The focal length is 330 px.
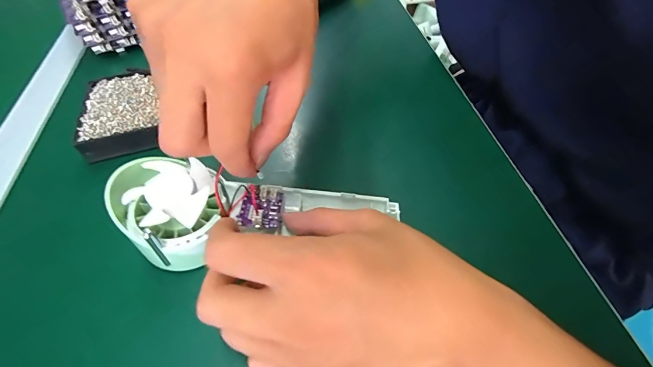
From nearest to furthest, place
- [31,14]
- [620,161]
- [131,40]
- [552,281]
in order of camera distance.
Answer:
1. [552,281]
2. [620,161]
3. [131,40]
4. [31,14]

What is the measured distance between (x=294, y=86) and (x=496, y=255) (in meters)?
0.169

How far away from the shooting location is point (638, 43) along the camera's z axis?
0.661 ft

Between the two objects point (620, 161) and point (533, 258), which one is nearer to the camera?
point (533, 258)

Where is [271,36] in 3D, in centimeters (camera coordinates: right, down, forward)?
(-2.5, -6.8, 15.0)

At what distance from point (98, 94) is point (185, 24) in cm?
21.1

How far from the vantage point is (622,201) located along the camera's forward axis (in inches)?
9.66

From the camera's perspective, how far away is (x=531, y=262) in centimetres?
20.8

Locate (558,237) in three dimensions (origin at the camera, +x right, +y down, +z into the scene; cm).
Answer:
(15.9, 3.7, 22.0)

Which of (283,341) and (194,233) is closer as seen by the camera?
(283,341)

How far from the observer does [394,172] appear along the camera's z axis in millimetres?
276

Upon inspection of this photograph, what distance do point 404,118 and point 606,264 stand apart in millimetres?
223

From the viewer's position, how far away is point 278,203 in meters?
0.222

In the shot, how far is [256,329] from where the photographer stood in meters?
0.150

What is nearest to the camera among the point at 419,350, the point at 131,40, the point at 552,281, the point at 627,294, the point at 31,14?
the point at 419,350

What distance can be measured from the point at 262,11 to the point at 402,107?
0.224 metres

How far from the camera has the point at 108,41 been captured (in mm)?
373

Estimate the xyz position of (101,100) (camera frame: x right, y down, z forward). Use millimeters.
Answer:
(-199, -74, 299)

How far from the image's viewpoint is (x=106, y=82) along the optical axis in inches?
12.26

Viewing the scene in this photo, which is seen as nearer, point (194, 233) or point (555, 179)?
point (194, 233)

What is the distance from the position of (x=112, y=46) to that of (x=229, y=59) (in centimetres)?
32.3

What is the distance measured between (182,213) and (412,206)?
0.161 metres

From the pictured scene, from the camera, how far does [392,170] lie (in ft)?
0.912
